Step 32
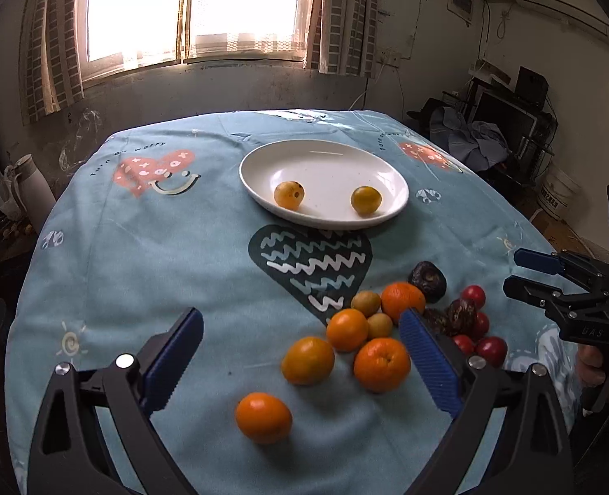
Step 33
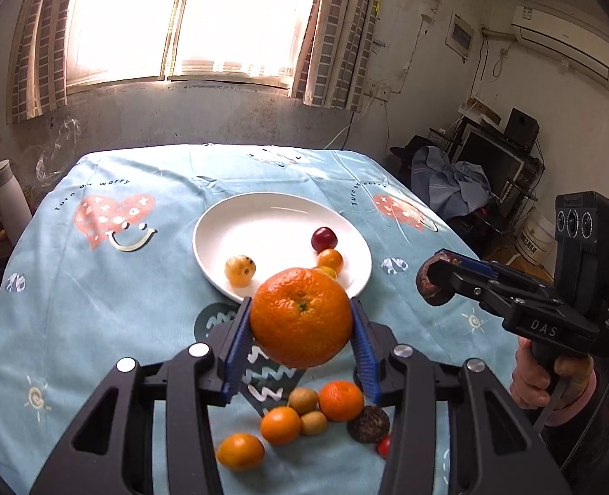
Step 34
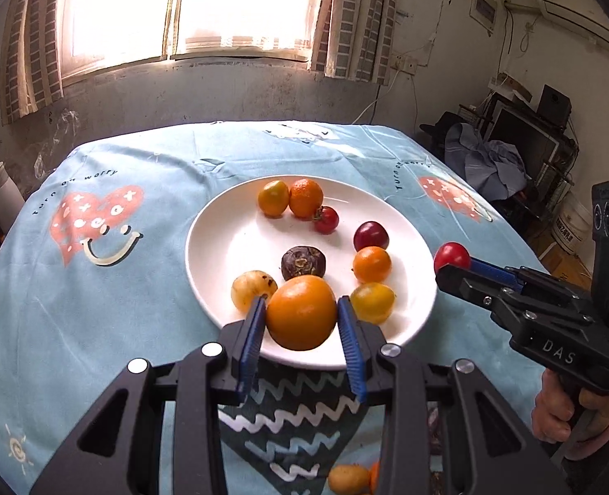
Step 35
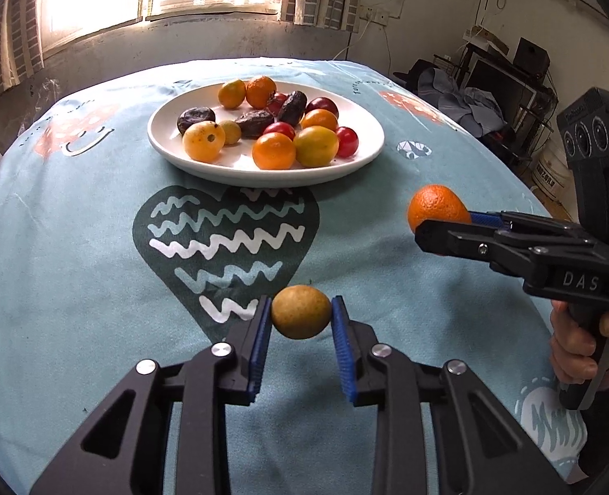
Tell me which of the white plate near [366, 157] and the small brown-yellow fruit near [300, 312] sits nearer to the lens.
small brown-yellow fruit

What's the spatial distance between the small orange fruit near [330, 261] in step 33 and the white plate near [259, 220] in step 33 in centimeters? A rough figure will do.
15

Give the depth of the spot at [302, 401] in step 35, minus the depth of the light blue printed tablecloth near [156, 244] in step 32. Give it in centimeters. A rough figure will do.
-14

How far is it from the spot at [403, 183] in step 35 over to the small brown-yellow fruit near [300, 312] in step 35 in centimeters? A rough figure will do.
19

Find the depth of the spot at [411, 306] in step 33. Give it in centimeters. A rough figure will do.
35

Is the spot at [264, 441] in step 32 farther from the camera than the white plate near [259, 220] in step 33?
No.

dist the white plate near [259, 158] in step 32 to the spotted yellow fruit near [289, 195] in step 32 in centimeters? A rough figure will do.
13

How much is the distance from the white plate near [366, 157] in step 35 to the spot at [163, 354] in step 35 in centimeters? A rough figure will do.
20

